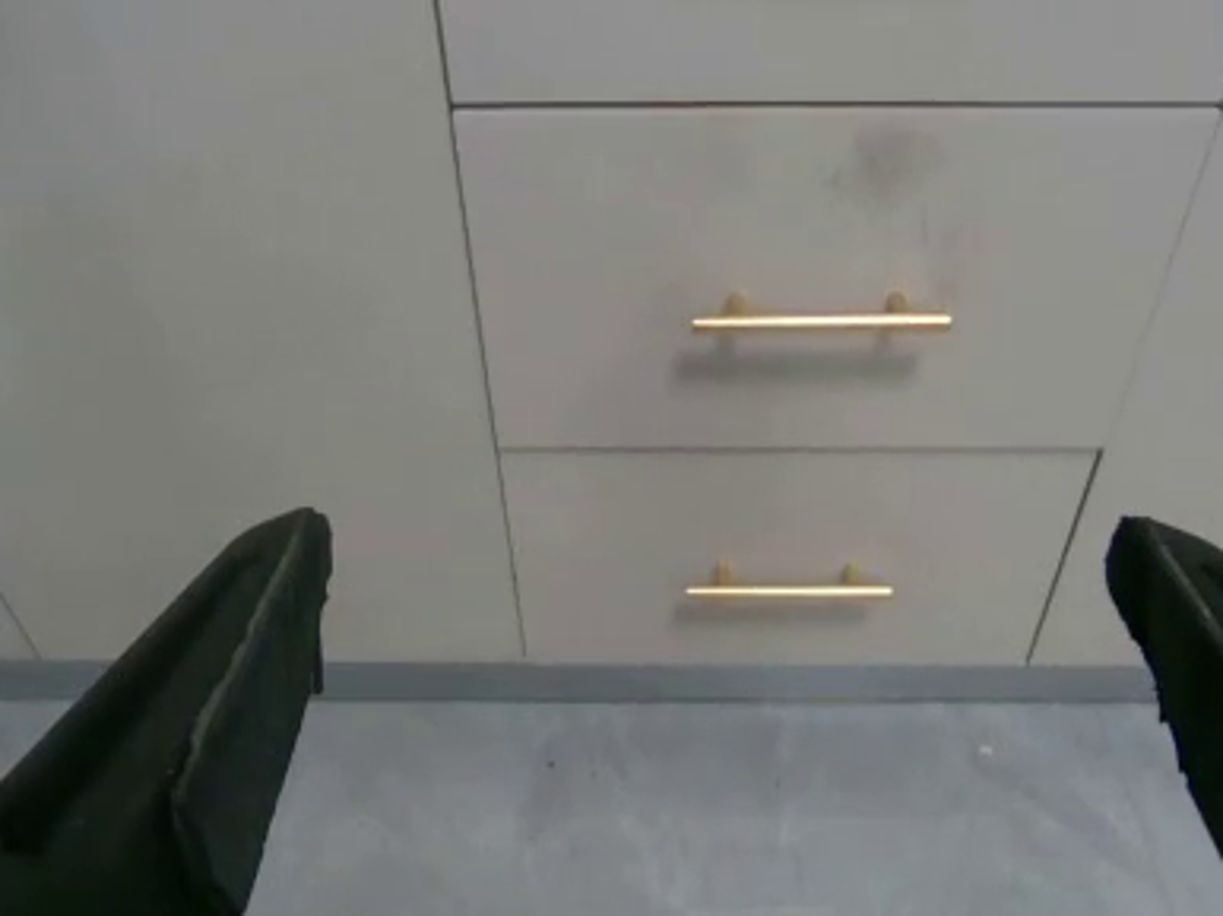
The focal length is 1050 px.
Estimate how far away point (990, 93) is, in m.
0.55
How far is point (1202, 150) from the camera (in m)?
0.57
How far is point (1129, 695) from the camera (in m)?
0.88
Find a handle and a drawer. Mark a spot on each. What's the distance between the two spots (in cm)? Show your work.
Handle: pixel (898, 318), depth ≈ 63.1 cm
Drawer: pixel (996, 217), depth ≈ 59.4 cm
Offset across the image ≈ 6.8 cm
Depth offset = 63.1 − 59.4 = 3.7 cm
Distance = √(offset across the image² + depth offset²) = √(6.8² + 3.7²) = 7.7 cm
